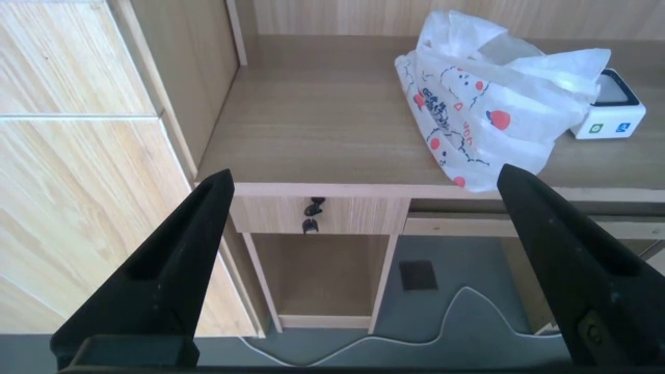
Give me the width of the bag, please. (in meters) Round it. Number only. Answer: 0.24
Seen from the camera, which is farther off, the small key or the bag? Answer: small key
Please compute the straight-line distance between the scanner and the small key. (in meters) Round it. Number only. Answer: 0.48
